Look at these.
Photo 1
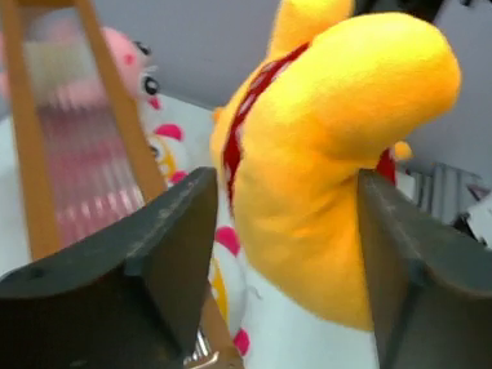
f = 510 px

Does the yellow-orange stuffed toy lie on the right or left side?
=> right
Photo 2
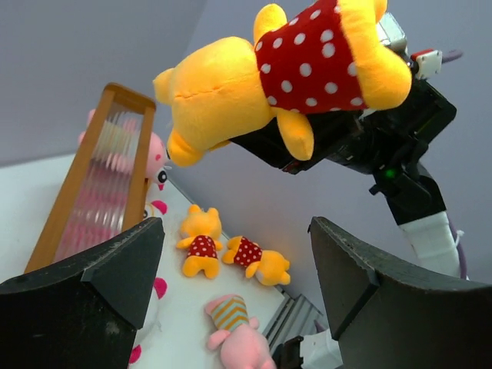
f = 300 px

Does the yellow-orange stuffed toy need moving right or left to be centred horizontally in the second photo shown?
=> left
